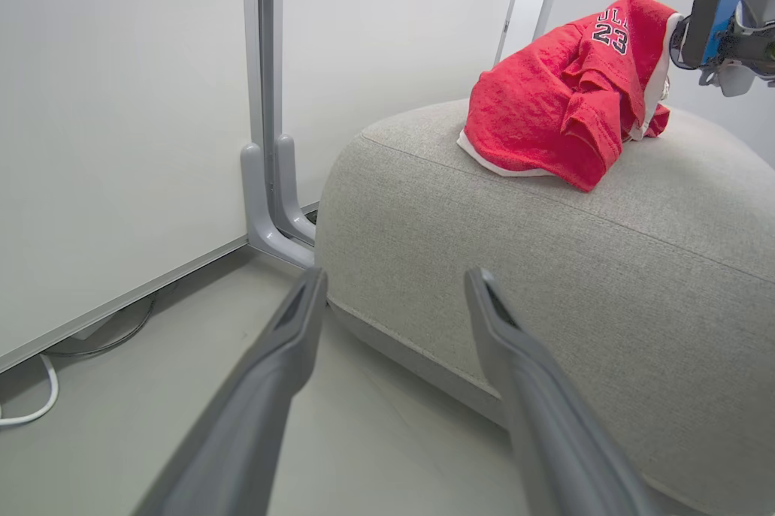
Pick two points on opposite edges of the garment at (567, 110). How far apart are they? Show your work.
Real size ≈ 21.6 cm
Endpoints: (482, 165), (667, 48)
Size in the image = √((667 - 482)² + (165 - 48)²) = 219 px
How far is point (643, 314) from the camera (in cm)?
28.9
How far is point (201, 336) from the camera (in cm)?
56.0
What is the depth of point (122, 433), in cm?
42.3
